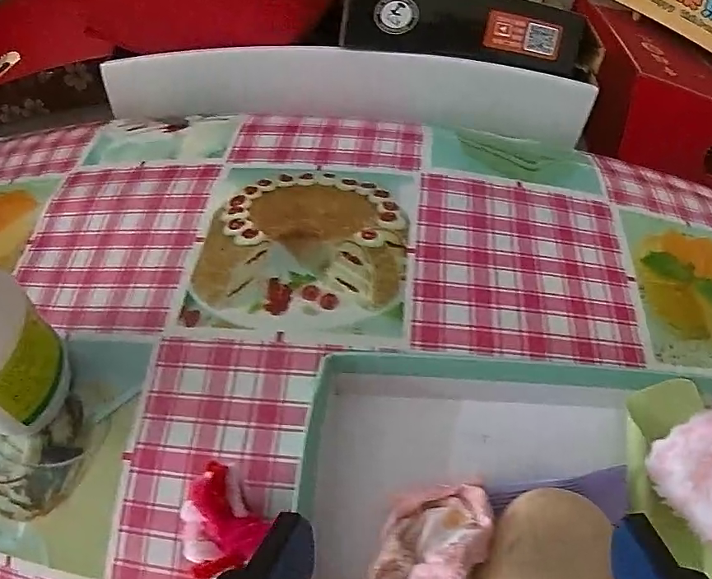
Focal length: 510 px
As far as I can tell, the shallow white tray at (x=462, y=416) is 0.208 meters from the camera.
Measured from the camera, the farther of the small red-and-pink soft toy at (x=214, y=524) and the tan soft ball at (x=548, y=556) is the small red-and-pink soft toy.
The distance of the point at (x=147, y=576) from the tan soft ball at (x=548, y=556) is about 0.157 meters.
The photo places the point at (x=658, y=169) at a depth of 0.395 meters.
Ranking the point at (x=487, y=414) and the point at (x=222, y=329) by depth, the farther comes out as the point at (x=222, y=329).
The point at (x=707, y=301) is at a depth of 0.254 meters.
